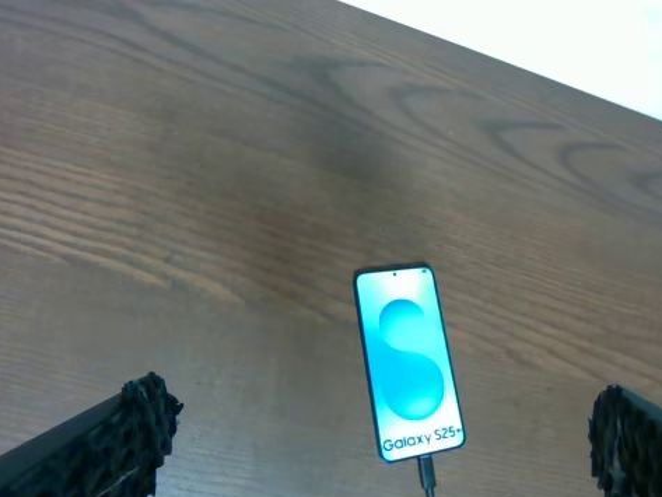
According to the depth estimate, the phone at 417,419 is 0.376 m from the camera.
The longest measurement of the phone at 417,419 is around 0.158 m.
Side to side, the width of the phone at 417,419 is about 0.073 m.
